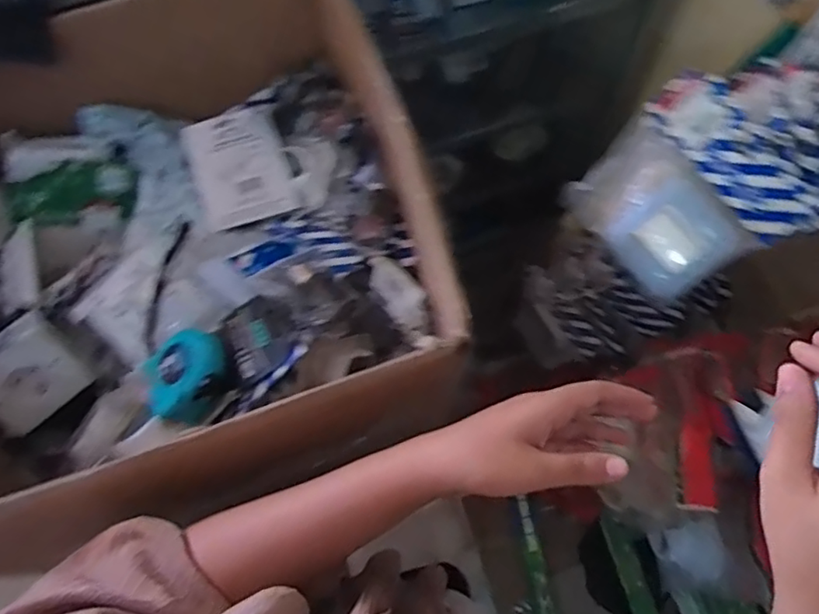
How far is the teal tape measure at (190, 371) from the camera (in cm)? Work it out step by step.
Edge pixels: (188, 328), (188, 425)
Real span ≈ 8.2 cm
Span in pixels = 425 - 328 = 97 px
Focal length ≈ 590 px
Distance = focal length × real span / span in pixels = 590 × 8.2 / 97 = 49.9 cm
